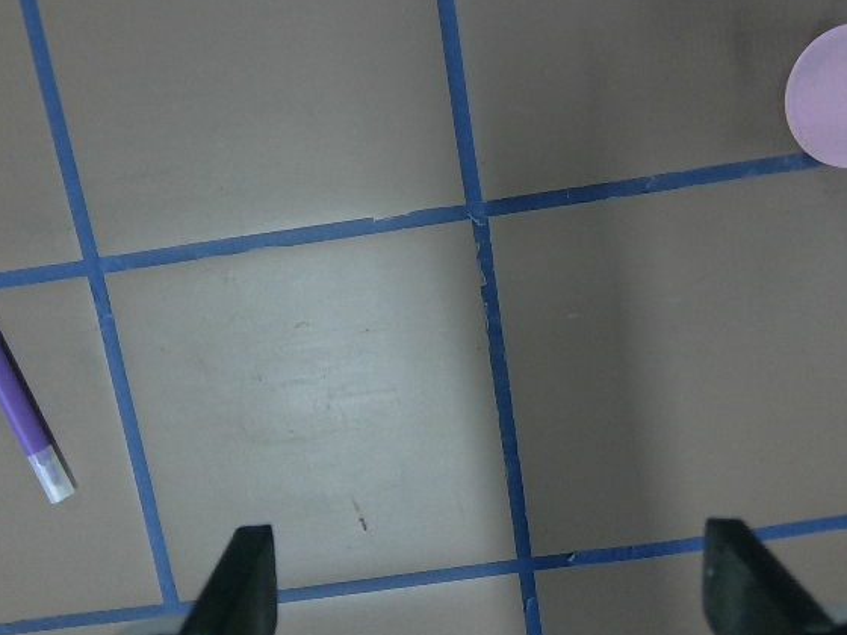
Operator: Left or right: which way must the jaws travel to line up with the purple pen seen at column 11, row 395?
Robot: Left
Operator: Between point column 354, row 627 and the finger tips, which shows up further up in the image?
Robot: The finger tips
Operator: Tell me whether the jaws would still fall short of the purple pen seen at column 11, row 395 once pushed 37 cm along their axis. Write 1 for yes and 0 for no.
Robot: 0
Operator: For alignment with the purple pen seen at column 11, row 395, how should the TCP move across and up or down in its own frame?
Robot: Left by 28.0 cm, down by 4.4 cm
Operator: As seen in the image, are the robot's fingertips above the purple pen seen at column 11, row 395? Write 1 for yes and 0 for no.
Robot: 0
